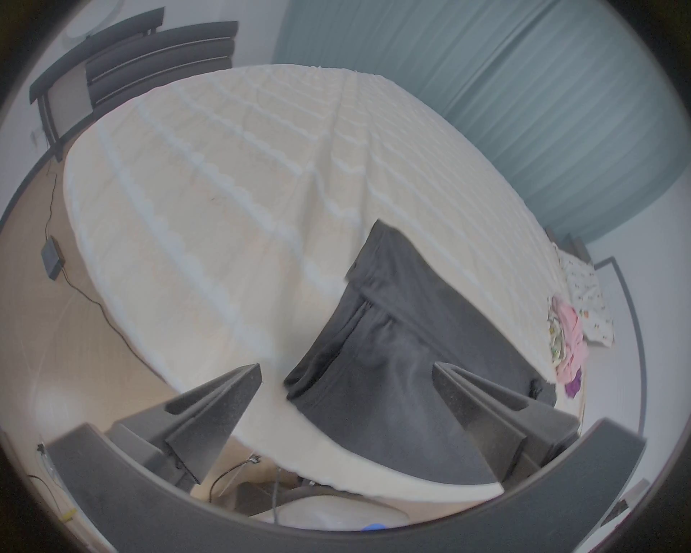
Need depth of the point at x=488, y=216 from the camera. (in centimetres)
39.3 cm
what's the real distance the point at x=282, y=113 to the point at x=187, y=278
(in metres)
0.301 m
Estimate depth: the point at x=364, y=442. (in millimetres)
113 mm
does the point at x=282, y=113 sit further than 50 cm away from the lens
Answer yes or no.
No
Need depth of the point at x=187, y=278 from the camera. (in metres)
0.119 m
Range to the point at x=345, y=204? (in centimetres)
20.7 cm
